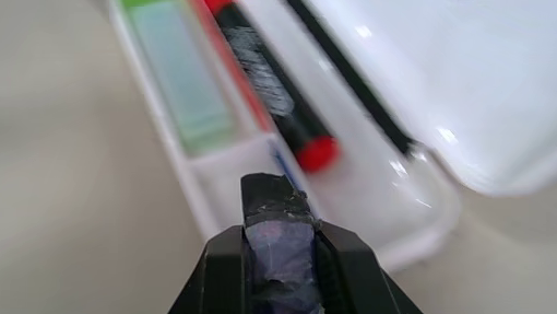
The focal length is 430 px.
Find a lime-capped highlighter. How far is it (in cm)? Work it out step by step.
Location: (153, 8)
Edges: (149, 63), (195, 43)
Size in pixels = sqrt((195 - 149)^2 + (63 - 43)^2) = 50 px
Real size: about 2.3 cm
Distance = focal length * real size / size in pixels = 430 * 2.3 / 50 = 19.8 cm
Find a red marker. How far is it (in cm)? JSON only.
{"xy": [308, 138], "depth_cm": 16.5}
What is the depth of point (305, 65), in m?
0.212
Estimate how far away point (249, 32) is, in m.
0.194
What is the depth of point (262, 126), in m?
0.172
